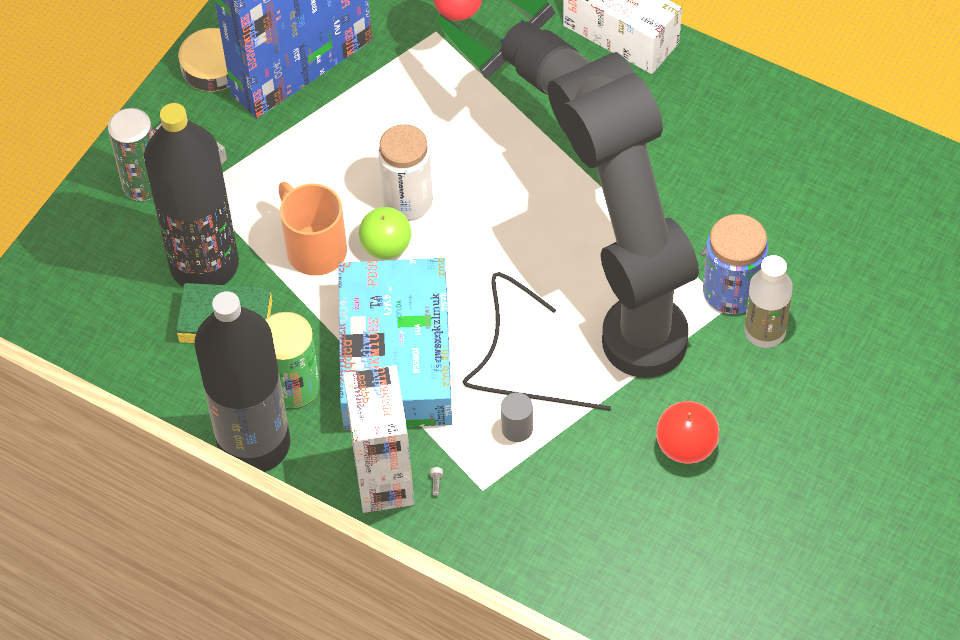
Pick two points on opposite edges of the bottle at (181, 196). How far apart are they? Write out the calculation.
True span ≈ 8.7 cm
Endpoints: (154, 202), (225, 188)
Span in the image = √((225 - 154)² + (202 - 188)²) = 72 px
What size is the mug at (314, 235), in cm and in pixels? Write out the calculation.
True span ≈ 11.4 cm
Endpoints: (308, 184), (319, 274)
Span in the image = √((319 - 308)² + (274 - 184)²) = 91 px
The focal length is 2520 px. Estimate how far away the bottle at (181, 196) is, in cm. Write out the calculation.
Depth = focal length · true span / span in the image = 2520 · 8.7 / 72 = 304.5 cm
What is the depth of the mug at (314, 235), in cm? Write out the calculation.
Depth = focal length · true span / span in the image = 2520 · 11.4 / 91 = 315.7 cm
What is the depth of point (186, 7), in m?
4.30
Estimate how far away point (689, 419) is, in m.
2.96
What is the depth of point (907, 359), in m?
3.07
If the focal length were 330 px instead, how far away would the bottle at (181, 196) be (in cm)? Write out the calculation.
Depth = focal length · true span / span in the image = 330 · 8.7 / 72 = 39.9 cm
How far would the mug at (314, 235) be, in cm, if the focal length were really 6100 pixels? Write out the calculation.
Depth = focal length · true span / span in the image = 6100 · 11.4 / 91 = 764.2 cm
